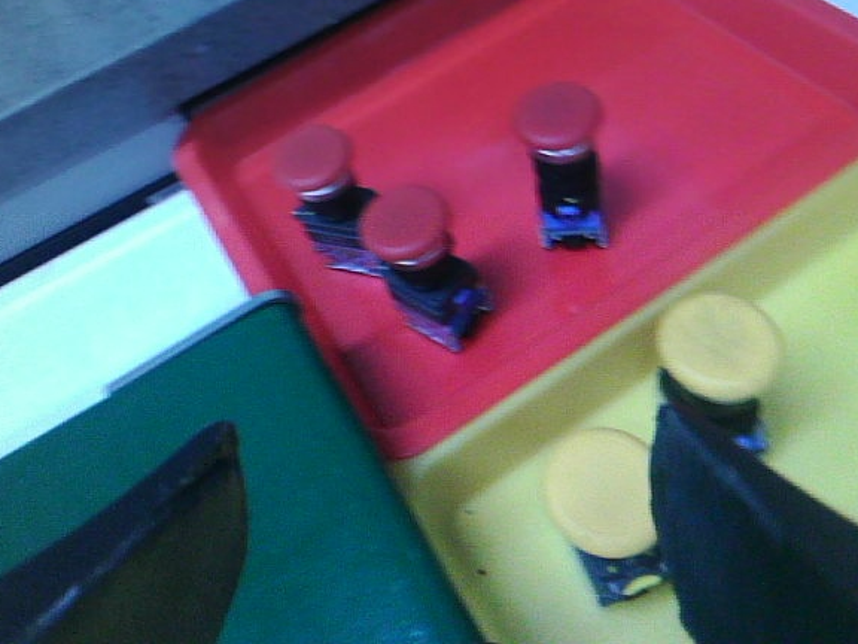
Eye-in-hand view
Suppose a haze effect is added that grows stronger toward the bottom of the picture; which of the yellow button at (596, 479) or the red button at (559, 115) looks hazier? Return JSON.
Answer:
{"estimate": "the yellow button"}
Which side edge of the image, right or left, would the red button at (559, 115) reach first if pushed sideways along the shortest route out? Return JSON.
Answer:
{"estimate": "right"}
